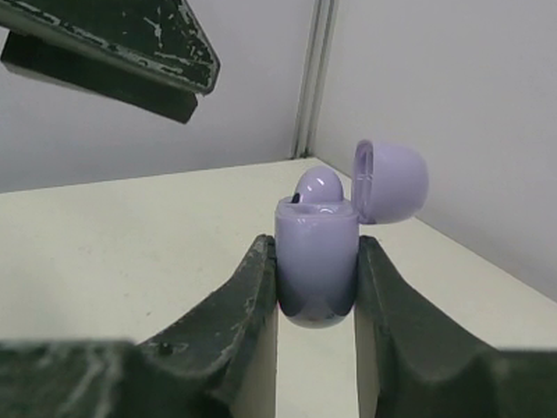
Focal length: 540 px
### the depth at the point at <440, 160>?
about 0.763 m

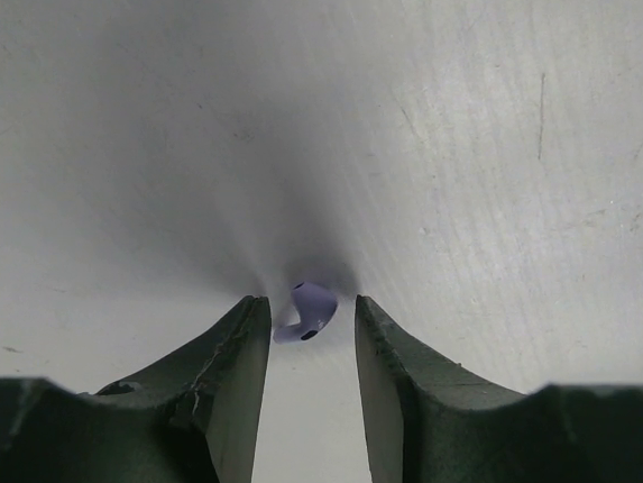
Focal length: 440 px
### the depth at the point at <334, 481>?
about 0.239 m

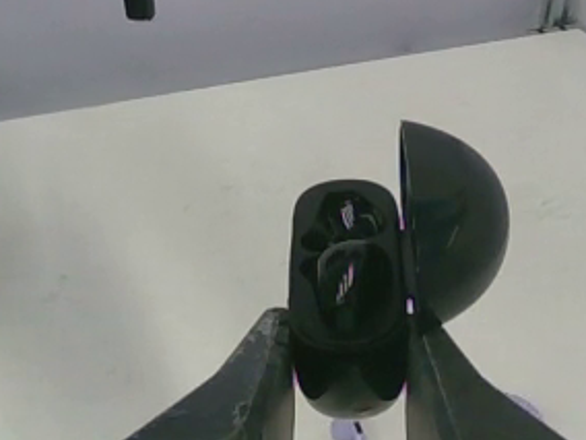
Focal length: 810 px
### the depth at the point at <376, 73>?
about 0.766 m

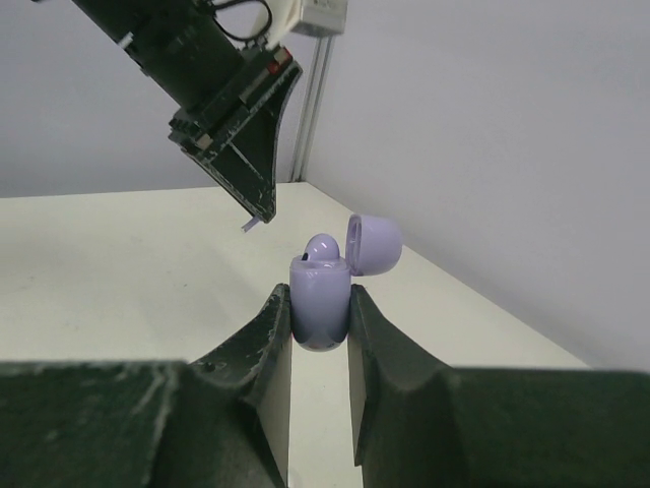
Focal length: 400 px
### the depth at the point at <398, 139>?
about 0.770 m

